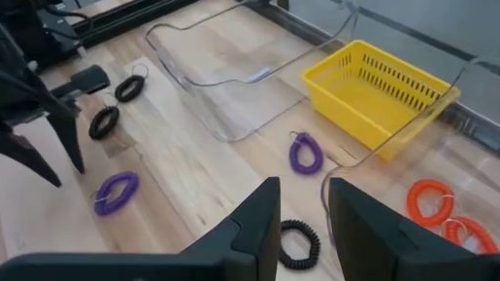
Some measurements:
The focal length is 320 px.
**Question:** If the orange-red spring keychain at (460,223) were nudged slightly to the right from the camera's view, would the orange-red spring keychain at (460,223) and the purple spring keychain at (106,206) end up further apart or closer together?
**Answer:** Further apart

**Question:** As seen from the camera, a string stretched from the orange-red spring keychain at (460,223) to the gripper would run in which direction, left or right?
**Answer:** Left

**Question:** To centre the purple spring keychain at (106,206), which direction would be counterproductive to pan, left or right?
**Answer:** Right

